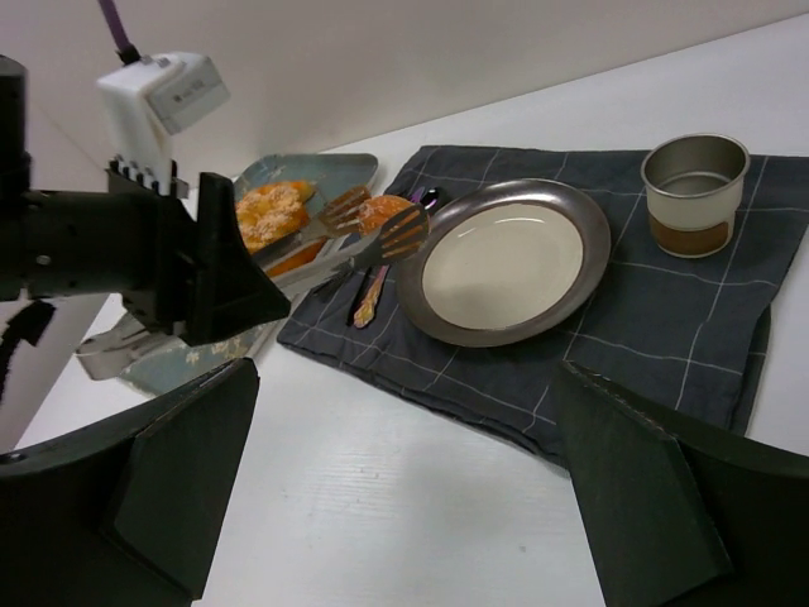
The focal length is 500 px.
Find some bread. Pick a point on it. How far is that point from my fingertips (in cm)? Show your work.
Where the fingertips would meet: at (400, 371), depth ≈ 14.9 cm
Bread: at (382, 213), depth ≈ 39.8 cm
Ahead = object depth - fingertip depth = 39.8 - 14.9 = 24.9 cm
Right of the fingertips ≈ -1.4 cm
Down from the fingertips ≈ -9.1 cm
Straight-line distance = √(ahead² + right² + down²) = √(24.9² + (-1.4)² + (-9.1)²) = 26.5 cm
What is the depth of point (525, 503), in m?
0.379
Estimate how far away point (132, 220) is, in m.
0.267
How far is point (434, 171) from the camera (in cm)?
67.6
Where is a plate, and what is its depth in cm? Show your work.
Position in the image: (594, 271)
Edge pixels: (404, 313), (603, 214)
Size in the image = √((603 - 404)² + (313 - 214)²) = 222 px
True size ≈ 21.6 cm
Depth = focal length · true size / size in the image = 500 · 21.6 / 222 = 48.6 cm
